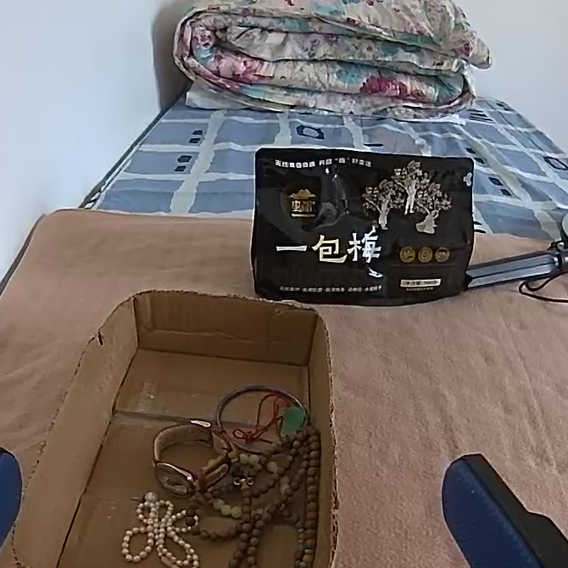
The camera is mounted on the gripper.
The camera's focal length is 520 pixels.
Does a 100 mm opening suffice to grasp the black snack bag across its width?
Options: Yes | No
No
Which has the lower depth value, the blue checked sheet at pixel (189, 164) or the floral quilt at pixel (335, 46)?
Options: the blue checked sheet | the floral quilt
the blue checked sheet
